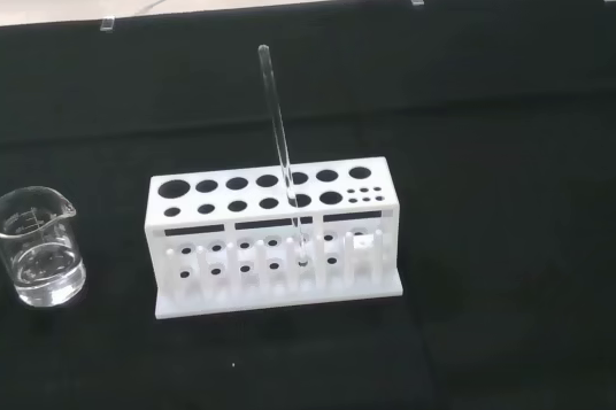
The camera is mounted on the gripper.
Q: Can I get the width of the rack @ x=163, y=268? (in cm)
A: 13.0 centimetres
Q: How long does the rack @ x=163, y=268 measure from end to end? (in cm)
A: 22.7 centimetres
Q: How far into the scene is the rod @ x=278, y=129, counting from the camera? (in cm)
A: 58.6 centimetres
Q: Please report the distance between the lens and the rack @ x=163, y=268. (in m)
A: 0.644 metres
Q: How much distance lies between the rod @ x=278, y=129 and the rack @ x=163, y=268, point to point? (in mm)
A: 175 millimetres
